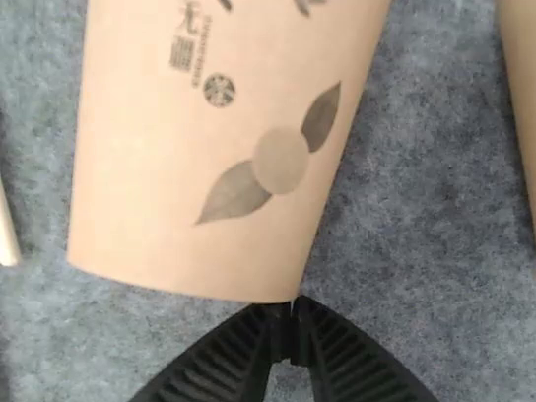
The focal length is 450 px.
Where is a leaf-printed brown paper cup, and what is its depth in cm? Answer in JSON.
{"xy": [220, 102], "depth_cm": 8.4}
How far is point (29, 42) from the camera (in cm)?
13.9
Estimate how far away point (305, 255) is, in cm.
10.8
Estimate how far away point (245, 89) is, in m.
0.09
